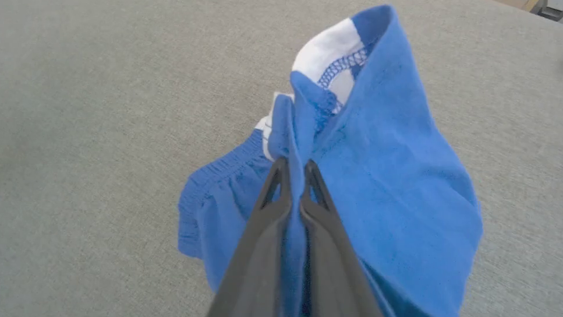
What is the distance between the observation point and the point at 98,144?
0.775 ft

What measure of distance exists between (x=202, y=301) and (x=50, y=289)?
0.388ft

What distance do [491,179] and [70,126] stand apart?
1.092 ft

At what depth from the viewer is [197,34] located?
265 mm

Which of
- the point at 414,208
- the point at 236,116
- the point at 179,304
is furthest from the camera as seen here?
the point at 236,116

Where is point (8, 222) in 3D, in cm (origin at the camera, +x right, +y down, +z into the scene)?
(-22.0, 5.2, 23.0)

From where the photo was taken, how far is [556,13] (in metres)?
0.633

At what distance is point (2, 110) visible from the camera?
0.264 metres

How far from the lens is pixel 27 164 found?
24.1 cm

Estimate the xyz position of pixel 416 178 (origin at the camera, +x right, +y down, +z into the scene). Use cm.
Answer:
(7.5, 1.1, 16.0)

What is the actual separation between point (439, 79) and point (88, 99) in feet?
0.989

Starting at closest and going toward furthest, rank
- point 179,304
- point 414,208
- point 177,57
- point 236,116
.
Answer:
point 414,208, point 179,304, point 236,116, point 177,57

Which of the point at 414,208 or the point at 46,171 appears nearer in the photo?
the point at 414,208

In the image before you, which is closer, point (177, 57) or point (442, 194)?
point (442, 194)

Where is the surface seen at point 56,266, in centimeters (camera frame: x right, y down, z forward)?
(-16.6, 7.9, 21.4)

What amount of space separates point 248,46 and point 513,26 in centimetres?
24.1

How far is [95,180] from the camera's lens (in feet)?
0.744

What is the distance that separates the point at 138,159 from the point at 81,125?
0.225 ft

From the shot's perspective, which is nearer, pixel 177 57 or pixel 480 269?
pixel 480 269

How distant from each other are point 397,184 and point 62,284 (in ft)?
0.789

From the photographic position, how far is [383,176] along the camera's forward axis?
0.517ft

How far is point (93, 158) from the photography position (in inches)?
9.17

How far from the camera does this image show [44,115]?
0.254 metres
